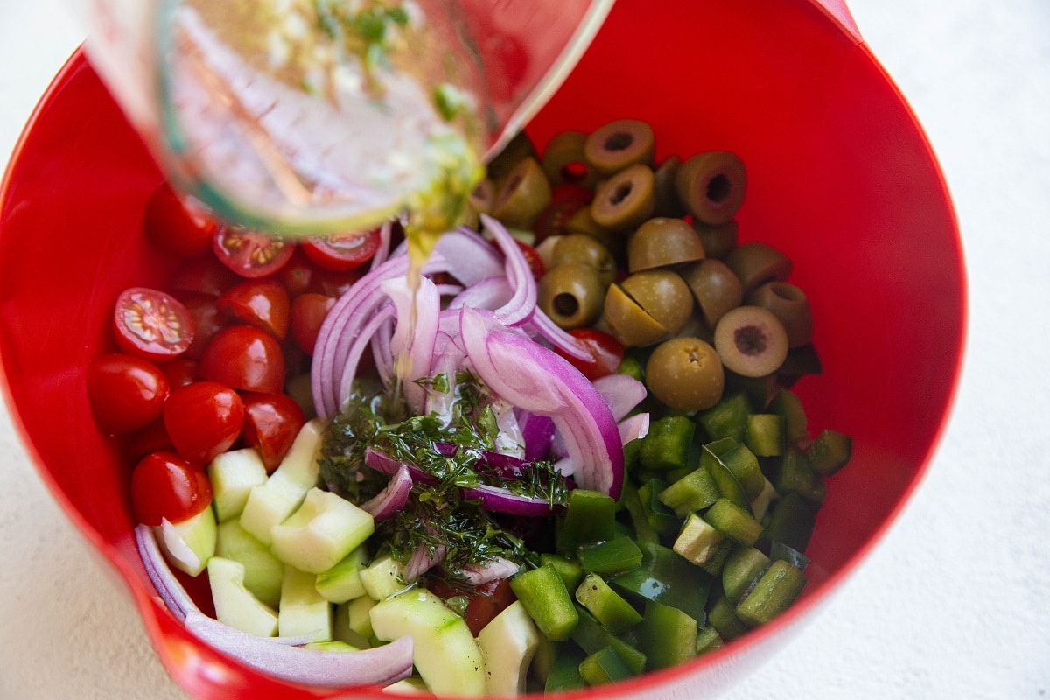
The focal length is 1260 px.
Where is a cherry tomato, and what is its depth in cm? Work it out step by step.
Location: (479, 600)
Opposite edges: (430, 591), (510, 604)
Size in pixels = √((510 - 430)² + (604 - 591)²) = 81 px
Physical size ≈ 2.1 cm
Depth = focal length × physical size / size in pixels = 1260 × 2.1 / 81 = 32.7 cm
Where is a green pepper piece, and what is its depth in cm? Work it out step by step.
Location: (667, 582)
Opposite edges: (612, 577), (707, 594)
Size in pixels = √((707 - 612)² + (594 - 577)²) = 97 px
Physical size ≈ 2.5 cm
Depth = focal length × physical size / size in pixels = 1260 × 2.5 / 97 = 32.5 cm
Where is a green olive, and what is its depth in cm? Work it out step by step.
Location: (686, 374)
Opposite edges: (649, 358), (721, 389)
Size in pixels = √((721 - 649)² + (389 - 358)²) = 78 px
Physical size ≈ 2.2 cm
Depth = focal length × physical size / size in pixels = 1260 × 2.2 / 78 = 35.5 cm
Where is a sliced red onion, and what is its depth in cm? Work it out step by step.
Location: (308, 659)
Opposite edges: (185, 627), (409, 674)
Size in pixels = √((409 - 185)² + (674 - 627)²) = 229 px
Physical size ≈ 5.3 cm
Depth = focal length × physical size / size in pixels = 1260 × 5.3 / 229 = 29.2 cm
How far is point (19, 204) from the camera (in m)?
0.299
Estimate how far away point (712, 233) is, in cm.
37.8
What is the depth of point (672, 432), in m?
0.344
